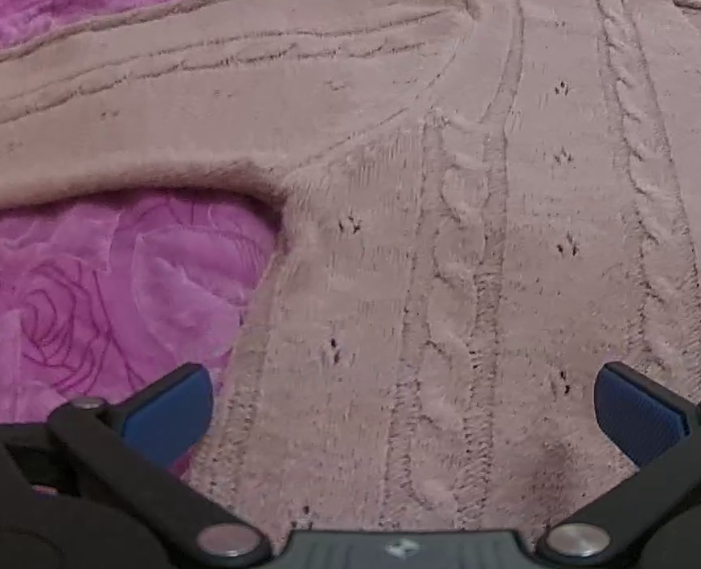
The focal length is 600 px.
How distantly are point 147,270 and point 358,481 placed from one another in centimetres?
10.0

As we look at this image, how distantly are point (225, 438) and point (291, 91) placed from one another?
153mm

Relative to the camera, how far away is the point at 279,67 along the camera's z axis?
25.6 cm

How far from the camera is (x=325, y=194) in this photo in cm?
20.6

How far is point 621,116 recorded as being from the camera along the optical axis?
0.796 feet

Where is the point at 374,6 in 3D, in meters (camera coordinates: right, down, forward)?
(0.011, -0.147, 0.293)

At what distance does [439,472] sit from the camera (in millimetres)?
163

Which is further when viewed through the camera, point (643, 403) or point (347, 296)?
point (347, 296)

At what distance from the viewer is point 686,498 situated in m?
0.07

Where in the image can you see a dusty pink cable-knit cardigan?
(476, 210)

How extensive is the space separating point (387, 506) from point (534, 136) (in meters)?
0.16

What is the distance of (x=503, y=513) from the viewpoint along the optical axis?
0.15m

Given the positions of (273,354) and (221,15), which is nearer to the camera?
(273,354)

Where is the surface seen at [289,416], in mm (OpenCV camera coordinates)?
(-18, 38, 168)

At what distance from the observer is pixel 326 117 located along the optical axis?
0.24 meters

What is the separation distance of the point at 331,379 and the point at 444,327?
0.04 metres

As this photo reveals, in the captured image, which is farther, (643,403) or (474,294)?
(474,294)

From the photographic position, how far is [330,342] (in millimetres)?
183
